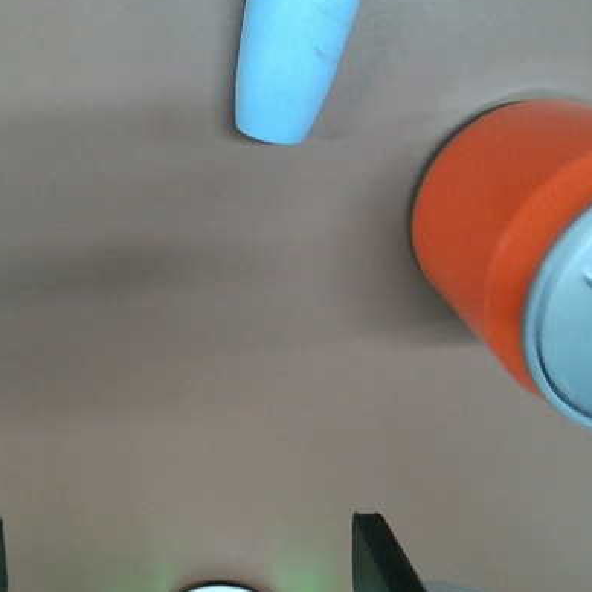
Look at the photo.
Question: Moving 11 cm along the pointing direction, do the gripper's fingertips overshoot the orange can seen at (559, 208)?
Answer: no

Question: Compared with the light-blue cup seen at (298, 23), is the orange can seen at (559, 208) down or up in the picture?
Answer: down

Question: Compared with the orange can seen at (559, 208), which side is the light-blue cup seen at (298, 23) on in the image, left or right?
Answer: left

